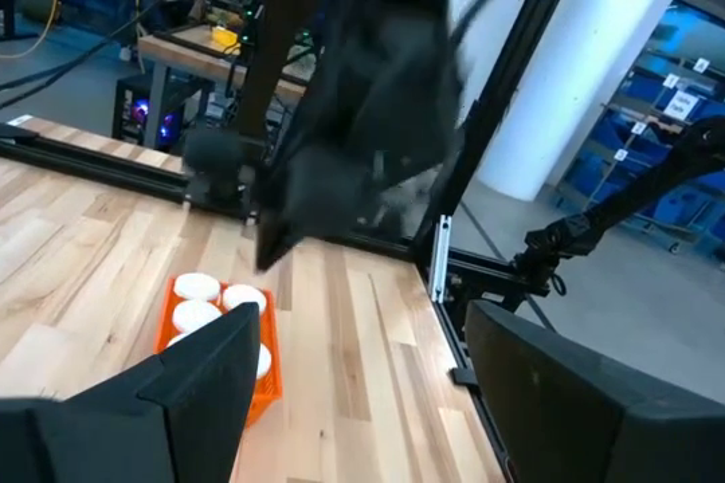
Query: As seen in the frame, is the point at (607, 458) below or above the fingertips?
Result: below
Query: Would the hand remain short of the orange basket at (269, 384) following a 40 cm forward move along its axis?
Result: no
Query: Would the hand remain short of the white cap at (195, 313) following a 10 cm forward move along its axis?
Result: yes
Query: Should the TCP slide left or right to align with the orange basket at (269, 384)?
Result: left
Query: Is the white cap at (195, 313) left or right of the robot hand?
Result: left
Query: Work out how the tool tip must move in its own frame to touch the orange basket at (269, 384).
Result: left by 6.4 cm / down by 19.2 cm / forward by 22.5 cm
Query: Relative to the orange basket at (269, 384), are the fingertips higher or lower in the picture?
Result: higher
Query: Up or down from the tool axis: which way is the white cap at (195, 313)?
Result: down
